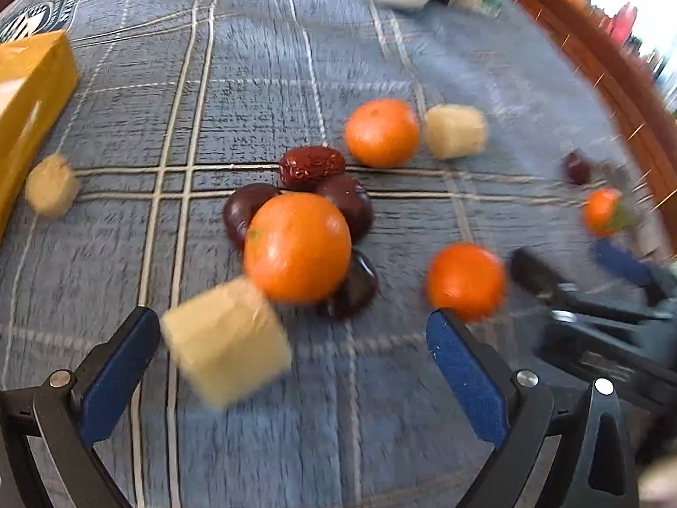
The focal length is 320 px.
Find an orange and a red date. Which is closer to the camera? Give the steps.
Orange: pixel (299, 247), depth ≈ 8.8 cm
Red date: pixel (305, 165), depth ≈ 14.0 cm
Compare the depths: 8.8 < 14.0
Closer: orange
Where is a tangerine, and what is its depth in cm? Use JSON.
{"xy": [466, 278], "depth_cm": 11.1}
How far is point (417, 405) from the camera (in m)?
0.107
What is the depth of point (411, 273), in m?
0.138
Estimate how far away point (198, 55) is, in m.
0.198
